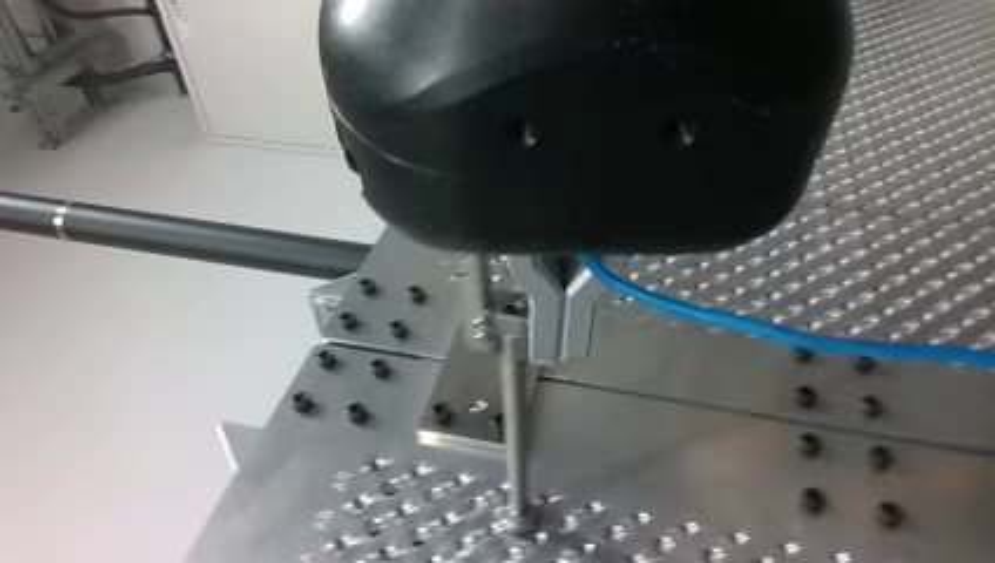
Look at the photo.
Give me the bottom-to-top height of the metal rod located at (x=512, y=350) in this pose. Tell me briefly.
It's 11.2 centimetres tall.
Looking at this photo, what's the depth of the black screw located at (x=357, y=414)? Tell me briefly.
35.0 centimetres, roughly.
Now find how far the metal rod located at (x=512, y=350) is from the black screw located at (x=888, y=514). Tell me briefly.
Looks like 18.8 centimetres.
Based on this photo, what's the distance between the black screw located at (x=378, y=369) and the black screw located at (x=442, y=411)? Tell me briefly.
My estimate is 4.6 centimetres.
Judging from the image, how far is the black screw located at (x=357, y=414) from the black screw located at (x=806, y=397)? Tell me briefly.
21.9 centimetres or so.
